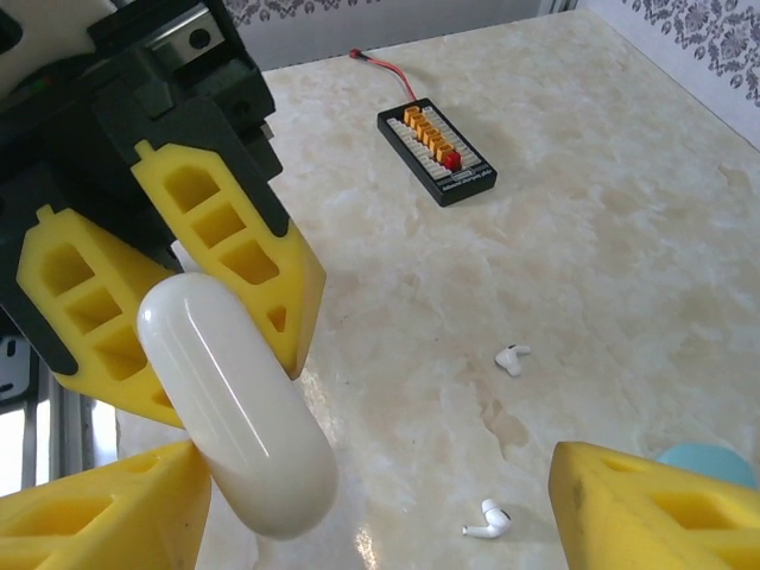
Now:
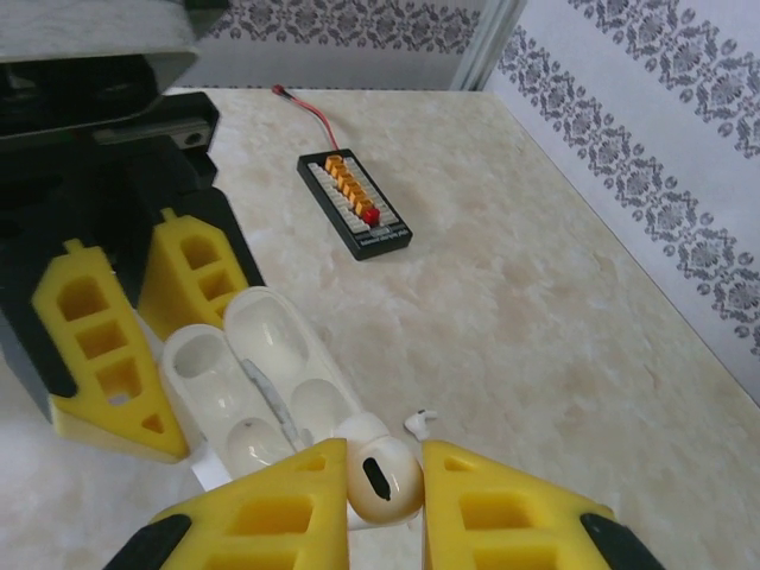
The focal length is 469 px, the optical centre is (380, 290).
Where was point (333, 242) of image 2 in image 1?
[416, 192]
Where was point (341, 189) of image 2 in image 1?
[421, 139]
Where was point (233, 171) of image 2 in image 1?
[318, 140]
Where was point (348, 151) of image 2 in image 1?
[426, 100]
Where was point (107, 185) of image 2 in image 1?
moved
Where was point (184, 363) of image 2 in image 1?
moved
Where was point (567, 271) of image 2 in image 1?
[682, 190]
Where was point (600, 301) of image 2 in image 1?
[727, 219]
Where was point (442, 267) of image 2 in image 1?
[532, 203]
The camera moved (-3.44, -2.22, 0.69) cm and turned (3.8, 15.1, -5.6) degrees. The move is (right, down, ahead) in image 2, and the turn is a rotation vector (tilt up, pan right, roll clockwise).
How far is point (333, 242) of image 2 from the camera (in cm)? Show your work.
Same point in image 1: (416, 192)
Lens distortion: small
Corrected for the turn = (416, 192) rotated by (-3.8, -15.1, 5.6) degrees = (300, 221)
Parallax in x = 300 - 333 = -33 px
Pixels from centre = 300 - 380 = -80 px
Depth = (focal length * move right - pixels from centre * move ahead) / parallax = (469 * (-3.44) - (-80) * 0.69) / (-33) = (-1613.36 - (-55.2)) / (-33) = -1558.16 / (-33) = 47.2 cm
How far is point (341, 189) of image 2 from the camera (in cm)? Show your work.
Same point in image 1: (421, 139)
Lens distortion: small
Corrected for the turn = (421, 139) rotated by (-3.8, -15.1, 5.6) degrees = (310, 170)
Parallax in x = 310 - 341 = -31 px
Pixels from centre = 310 - 380 = -70 px
Depth = (focal length * move right - pixels from centre * move ahead) / parallax = (469 * (-3.44) - (-70) * 0.69) / (-31) = (-1613.36 - (-48.3)) / (-31) = -1565.06 / (-31) = 50.5 cm
